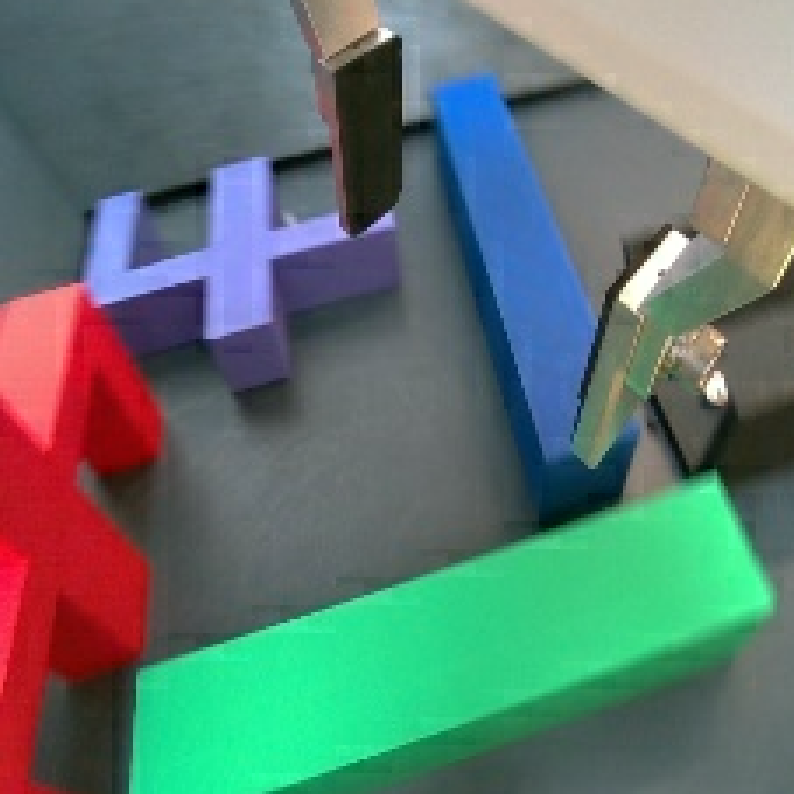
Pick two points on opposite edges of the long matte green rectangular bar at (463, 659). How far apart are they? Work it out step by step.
Actual size ≈ 19.7 cm
Edges: (134, 773), (753, 560)
Size in pixels = sqrt((753 - 134)^2 + (773 - 560)^2) = 655 px
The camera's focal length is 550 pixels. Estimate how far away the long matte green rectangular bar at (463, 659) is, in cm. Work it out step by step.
Depth = focal length * actual size / size in pixels = 550 * 19.7 / 655 = 16.5 cm
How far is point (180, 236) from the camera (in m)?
0.327
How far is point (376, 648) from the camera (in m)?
0.171
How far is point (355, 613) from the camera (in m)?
0.177
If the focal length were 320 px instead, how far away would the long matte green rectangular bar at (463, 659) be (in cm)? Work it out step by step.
Depth = focal length * actual size / size in pixels = 320 * 19.7 / 655 = 9.6 cm
